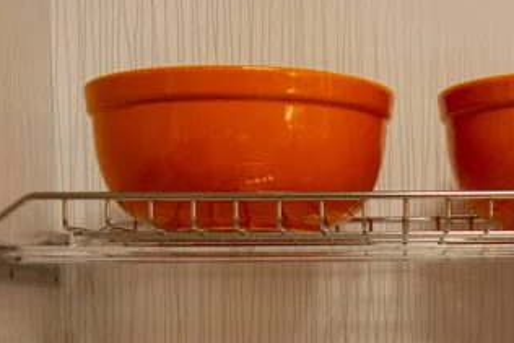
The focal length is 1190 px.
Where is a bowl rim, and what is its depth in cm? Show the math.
Pixel: (236, 86)
Edges: (87, 83), (392, 93)
Size in the image = sqrt((392 - 87)^2 + (93 - 83)^2) = 305 px
True size: about 18.5 cm
Distance = focal length * true size / size in the image = 1190 * 18.5 / 305 = 72.2 cm
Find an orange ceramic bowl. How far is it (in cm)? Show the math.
Pixel: (238, 138)
Edges: (95, 135), (381, 145)
Size in the image = sqrt((381 - 95)^2 + (145 - 135)^2) = 286 px
True size: about 17.4 cm
Distance = focal length * true size / size in the image = 1190 * 17.4 / 286 = 72.4 cm
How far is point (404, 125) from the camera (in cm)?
93.5
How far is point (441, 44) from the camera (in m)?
0.936
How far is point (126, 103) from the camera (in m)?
0.728
